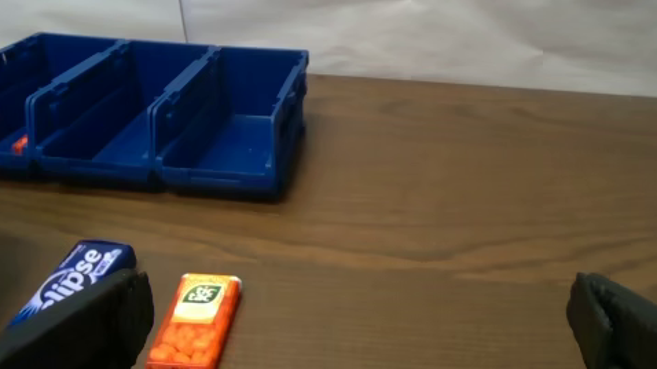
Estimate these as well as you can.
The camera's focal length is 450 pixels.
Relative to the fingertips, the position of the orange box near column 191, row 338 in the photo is lower.
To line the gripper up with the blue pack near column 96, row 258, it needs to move 0.174 m to the left.
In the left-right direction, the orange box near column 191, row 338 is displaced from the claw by 0.100 m to the left.
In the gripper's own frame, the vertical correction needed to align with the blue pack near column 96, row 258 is 0.130 m down.
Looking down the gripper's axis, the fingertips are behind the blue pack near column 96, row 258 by 0.139 m.
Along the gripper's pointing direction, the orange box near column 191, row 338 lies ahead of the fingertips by 0.094 m.
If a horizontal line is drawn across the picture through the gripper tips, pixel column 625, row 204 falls above it.
